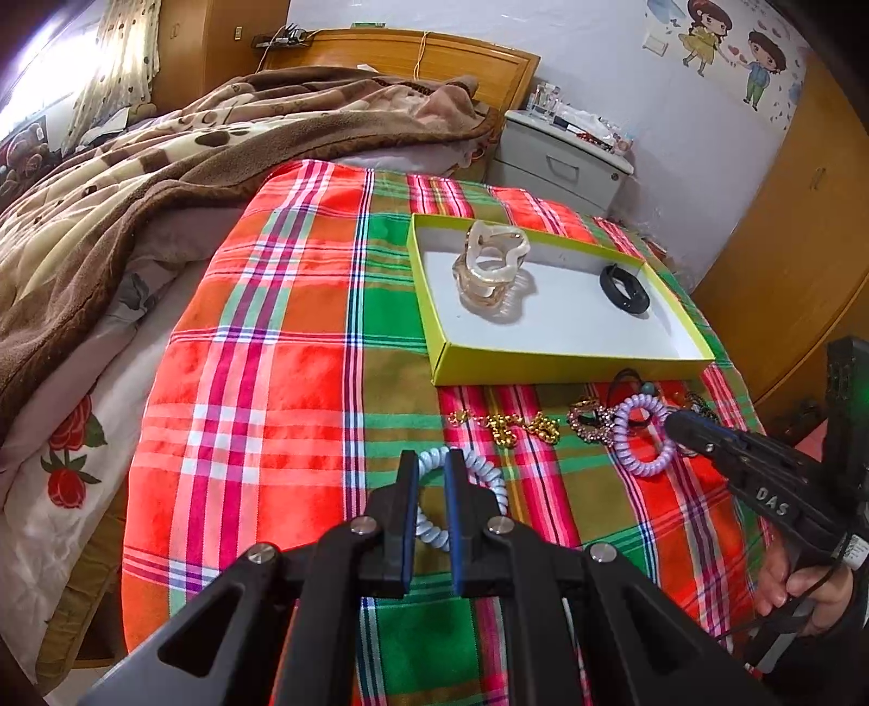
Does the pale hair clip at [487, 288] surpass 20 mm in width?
Yes.

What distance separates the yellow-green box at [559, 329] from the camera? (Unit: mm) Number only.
246

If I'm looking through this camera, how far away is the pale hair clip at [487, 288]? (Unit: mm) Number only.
219

